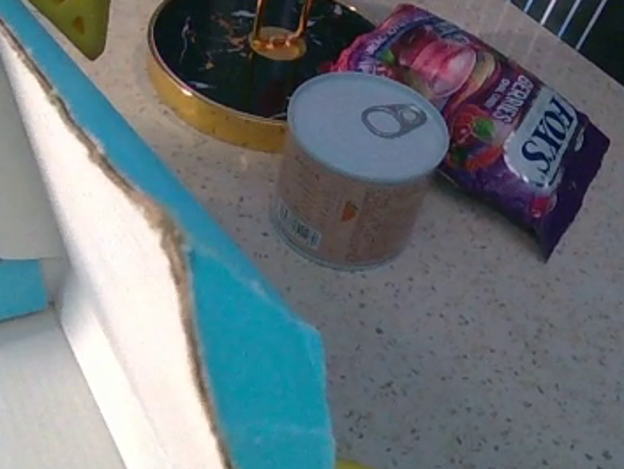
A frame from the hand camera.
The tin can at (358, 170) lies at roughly 297 mm from the camera.
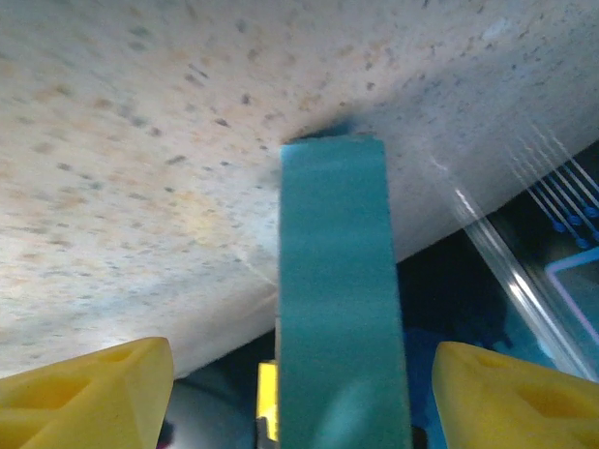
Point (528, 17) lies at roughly 109 mm from the camera.
